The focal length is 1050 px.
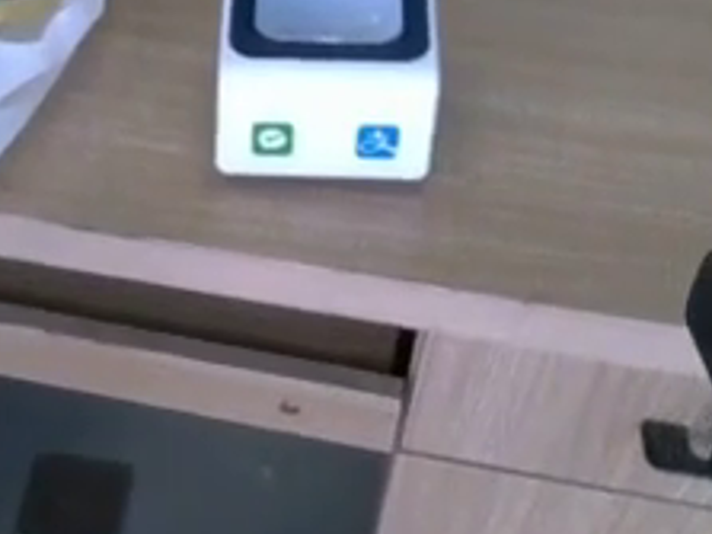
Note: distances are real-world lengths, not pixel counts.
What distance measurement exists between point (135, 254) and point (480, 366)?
16.9 cm

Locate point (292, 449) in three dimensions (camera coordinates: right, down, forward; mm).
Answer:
(-74, 213, 1216)

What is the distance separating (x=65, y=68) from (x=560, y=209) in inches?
9.84

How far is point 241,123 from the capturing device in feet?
1.495

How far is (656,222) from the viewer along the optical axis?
1.599ft

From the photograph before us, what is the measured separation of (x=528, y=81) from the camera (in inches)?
21.50

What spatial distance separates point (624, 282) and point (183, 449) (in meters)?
0.820

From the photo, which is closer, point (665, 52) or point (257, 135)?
point (257, 135)

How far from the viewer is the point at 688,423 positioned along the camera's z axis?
0.513 meters

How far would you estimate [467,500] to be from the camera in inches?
23.45

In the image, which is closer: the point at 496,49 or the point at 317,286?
the point at 317,286

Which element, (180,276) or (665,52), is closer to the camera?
(180,276)

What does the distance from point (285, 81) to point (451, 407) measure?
7.32 inches

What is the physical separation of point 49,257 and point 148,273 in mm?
47

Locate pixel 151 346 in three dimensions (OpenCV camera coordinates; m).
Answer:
(-0.106, 0.041, 0.536)

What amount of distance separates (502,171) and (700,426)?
5.99 inches

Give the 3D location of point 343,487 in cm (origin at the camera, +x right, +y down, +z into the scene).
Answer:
(-1.4, 25.1, 119.0)

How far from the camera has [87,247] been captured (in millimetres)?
457

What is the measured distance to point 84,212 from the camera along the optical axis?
456 mm

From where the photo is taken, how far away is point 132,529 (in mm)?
1118

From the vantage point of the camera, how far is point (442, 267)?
456 mm
